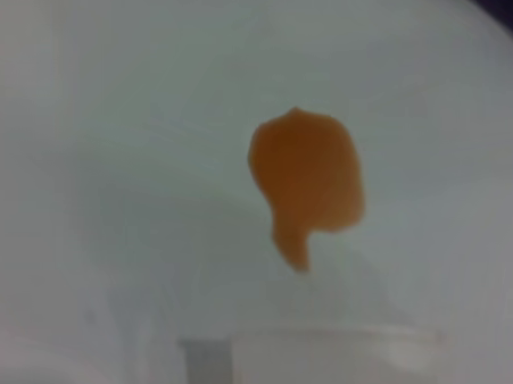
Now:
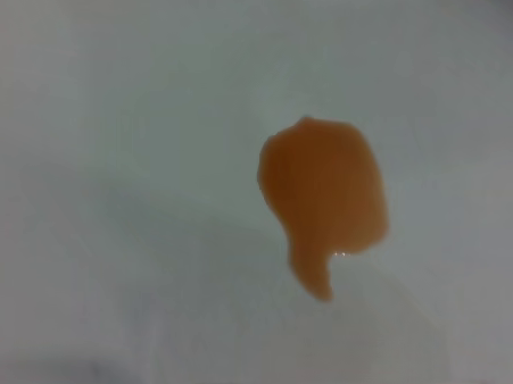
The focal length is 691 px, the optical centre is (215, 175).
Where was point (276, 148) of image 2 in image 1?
[267, 133]
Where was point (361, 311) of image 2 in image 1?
[335, 284]
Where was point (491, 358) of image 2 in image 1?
[452, 334]
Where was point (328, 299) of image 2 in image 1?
[305, 271]
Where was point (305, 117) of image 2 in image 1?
[295, 108]
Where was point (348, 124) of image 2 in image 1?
[333, 117]
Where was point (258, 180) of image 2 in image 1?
[248, 160]
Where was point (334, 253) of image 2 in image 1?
[314, 231]
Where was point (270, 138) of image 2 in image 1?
[261, 124]
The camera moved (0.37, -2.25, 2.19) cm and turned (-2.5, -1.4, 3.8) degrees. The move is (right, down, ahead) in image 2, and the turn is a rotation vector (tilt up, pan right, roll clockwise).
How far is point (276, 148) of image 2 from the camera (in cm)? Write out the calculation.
Match in image 1: (267, 133)
Lens distortion: small
With the camera's turn undone = (267, 133) rotated by (2.5, 1.4, -3.8) degrees = (280, 99)
Parallax in y = 99 - 148 = -49 px
Pixels from centre = 99 - 175 = -76 px
Depth = (focal length * move down - pixels from centre * move ahead) / parallax = (691 * (-2.25) - (-76) * 2.19) / (-49) = (-1554.75 - (-166.44)) / (-49) = -1388.31 / (-49) = 28.3 cm
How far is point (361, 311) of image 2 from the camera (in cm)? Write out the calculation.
Match in image 1: (335, 284)
Lens distortion: small
With the camera's turn undone = (335, 284) rotated by (2.5, 1.4, -3.8) degrees = (358, 245)
Parallax in y = 245 - 311 = -66 px
Pixels from centre = 245 - 175 = 70 px
Depth = (focal length * move down - pixels from centre * move ahead) / parallax = (691 * (-2.25) - 70 * 2.19) / (-66) = (-1554.75 - 153.3) / (-66) = -1708.05 / (-66) = 25.9 cm
